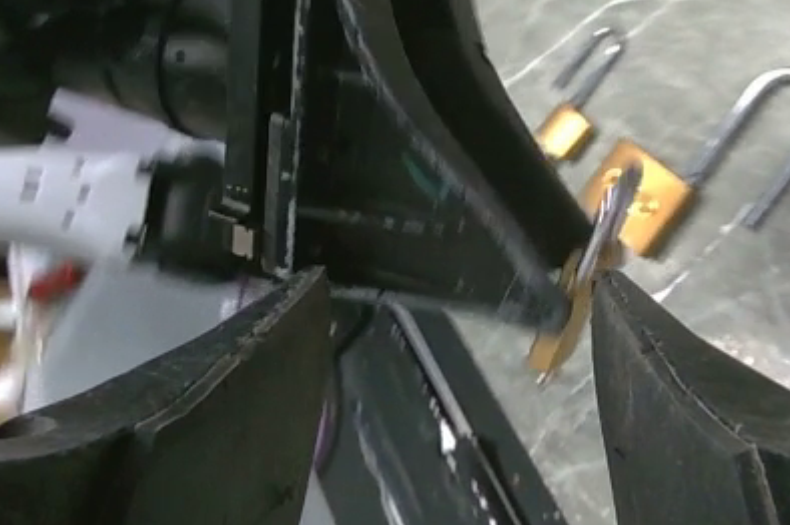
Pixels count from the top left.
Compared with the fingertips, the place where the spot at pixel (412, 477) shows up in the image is lower.
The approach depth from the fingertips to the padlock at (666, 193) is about 18 cm.
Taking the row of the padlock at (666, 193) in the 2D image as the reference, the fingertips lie below it.
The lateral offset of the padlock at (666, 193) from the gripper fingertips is 10 cm to the right.
